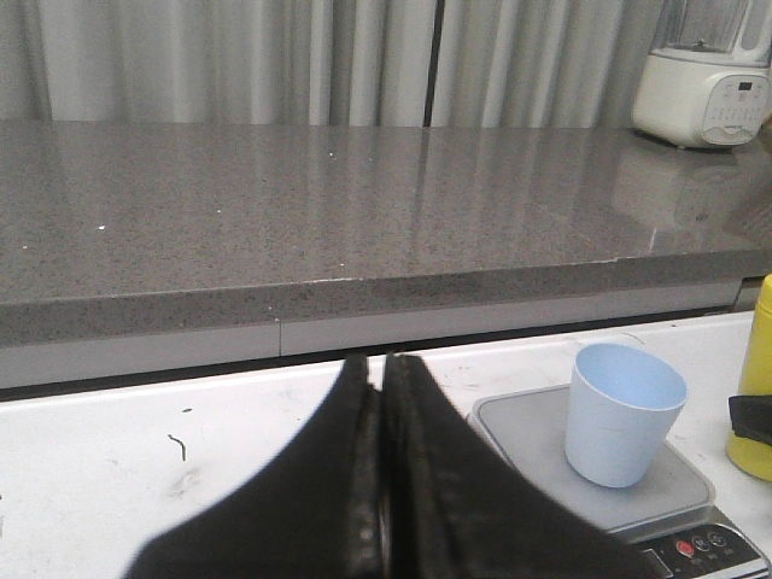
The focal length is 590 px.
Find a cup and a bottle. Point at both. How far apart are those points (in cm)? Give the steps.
Cup: pixel (604, 428), depth ~ 40.1 cm
Bottle: pixel (752, 455), depth ~ 49.7 cm
Offset across the image ~ 16.5 cm
Depth offset = 49.7 - 40.1 = 9.6 cm
Distance = sqrt(offset across the image**2 + depth offset**2) = sqrt(16.5**2 + 9.6**2) = 19.1 cm
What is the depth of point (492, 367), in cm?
62.1
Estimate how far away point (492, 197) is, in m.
0.826
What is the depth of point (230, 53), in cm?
107.7
